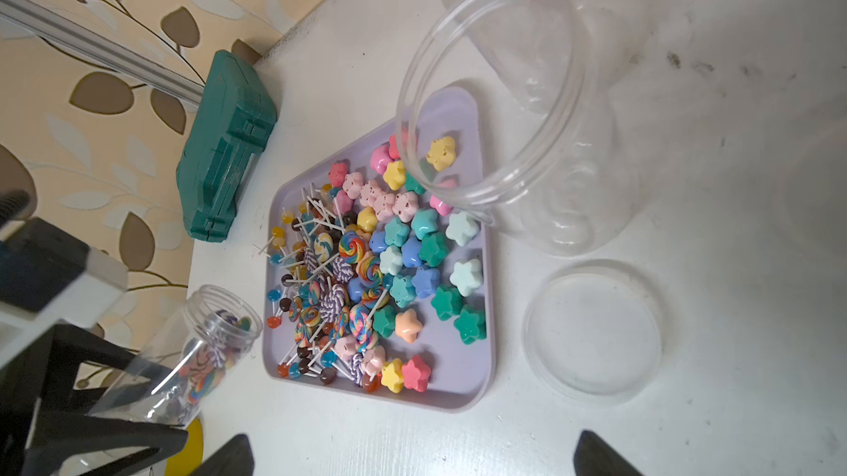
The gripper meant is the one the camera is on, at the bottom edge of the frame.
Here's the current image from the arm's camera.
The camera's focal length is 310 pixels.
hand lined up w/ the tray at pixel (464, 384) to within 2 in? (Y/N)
N.
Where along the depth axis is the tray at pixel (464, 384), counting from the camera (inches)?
~8.5 in.
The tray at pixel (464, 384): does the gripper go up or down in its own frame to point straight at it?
Down.
